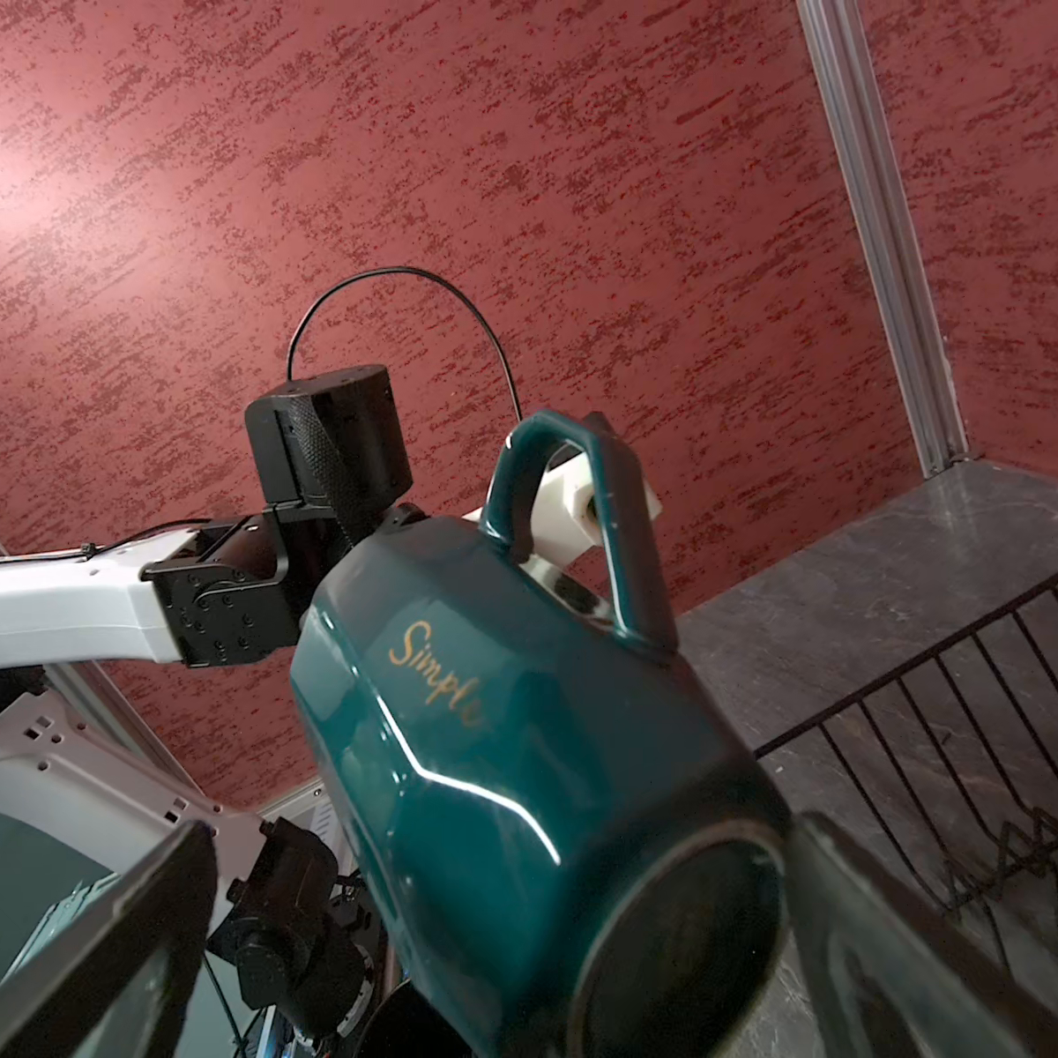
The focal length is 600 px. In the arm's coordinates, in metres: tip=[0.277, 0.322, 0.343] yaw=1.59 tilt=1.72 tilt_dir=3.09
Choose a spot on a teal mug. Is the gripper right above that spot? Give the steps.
Teal mug: at (563, 813)
Going straight down, the gripper lands at: (484, 853)
Gap right in the image: about 0.016 m
Gap up in the image: about -0.004 m
Image right, in the arm's axes = (cos(yaw), sin(yaw)) = (cos(1.59), sin(1.59)) = (-0.019, 1.000)
Image up, in the arm's axes = (-sin(yaw), cos(yaw)) = (-1.000, -0.019)
Move = gap right * image right + gap up * image up = 0.016 * (-0.019, 1.000) + (-0.004) * (-1.000, -0.019) = (0.004, 0.016) m
Goal = tip + move = (0.277, 0.322) + (0.004, 0.016) = (0.281, 0.338) m
Distance to move = sqrt(0.004^2 + 0.016^2) = 0.016 m
Lined up (within 0.02 m)? 0.016 < 0.02, so yes
